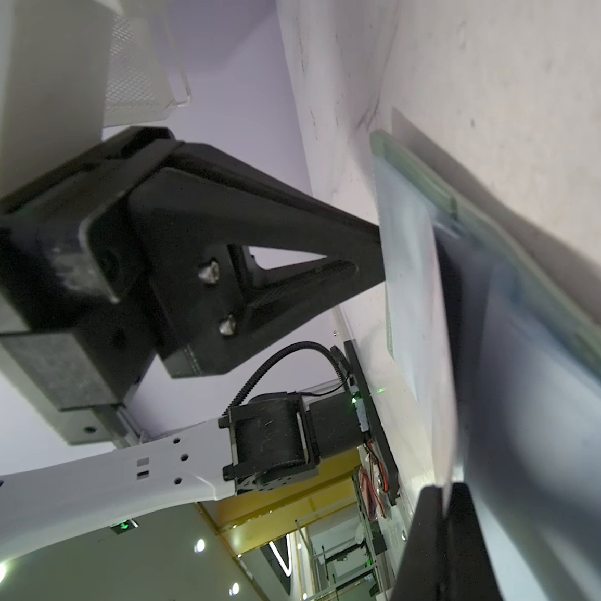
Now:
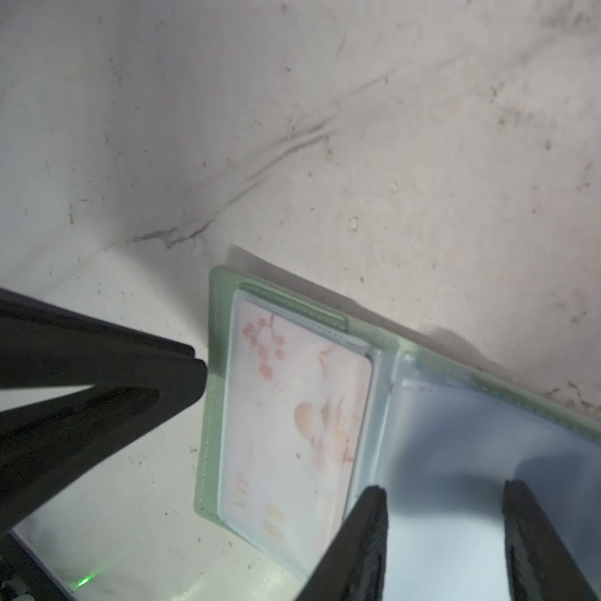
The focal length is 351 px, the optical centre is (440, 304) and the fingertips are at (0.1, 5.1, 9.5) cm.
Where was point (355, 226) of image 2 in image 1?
[463, 41]
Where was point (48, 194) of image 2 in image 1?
[328, 105]
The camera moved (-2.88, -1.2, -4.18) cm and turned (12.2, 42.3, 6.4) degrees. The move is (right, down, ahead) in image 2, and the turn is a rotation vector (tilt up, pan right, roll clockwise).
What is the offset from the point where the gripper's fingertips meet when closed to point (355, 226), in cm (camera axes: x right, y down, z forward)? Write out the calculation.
Match in image 1: (463, 41)
Lens distortion: small
With the camera's turn undone = (463, 41) rotated by (-12.2, -42.3, -6.4) degrees = (145, 105)
Disparity in x = 145 - 355 = -210 px
Pixels from centre = 145 - 440 = -295 px
Depth = (focal length * move right - pixels from centre * move ahead) / disparity = (351 * (-2.88) - (-295) * (-4.18)) / (-210) = (-1010.88 - 1233.1) / (-210) = -2243.98 / (-210) = 10.7 cm
Right of the camera ~ -2.6 cm
Down from the camera ~ -2.2 cm
From the fingertips = (right, down, depth) - fingertips = (-2.6, -2.2, 10.7) - (0.1, 5.1, 9.5) = (-2.7, -7.3, 1.2) cm
Between the fingers? no
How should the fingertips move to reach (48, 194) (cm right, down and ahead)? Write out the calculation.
Match in image 1: (328, 105)
Lens distortion: small
With the camera's turn undone = (328, 105) rotated by (-12.2, -42.3, -6.4) degrees = (-149, 119)
Disparity in x = -149 - 48 = -197 px
Pixels from centre = -149 - 440 = -589 px
Depth = (focal length * move right - pixels from centre * move ahead) / disparity = (351 * (-2.88) - (-589) * (-4.18)) / (-197) = (-1010.88 - 2462.02) / (-197) = -3472.9 / (-197) = 17.6 cm
Right of the camera ~ -19.8 cm
Down from the camera ~ -5.2 cm
From the fingertips = (right, down, depth) - fingertips = (-19.8, -5.2, 17.6) - (0.1, 5.1, 9.5) = (-19.9, -10.3, 8.1) cm
Between the fingers? no
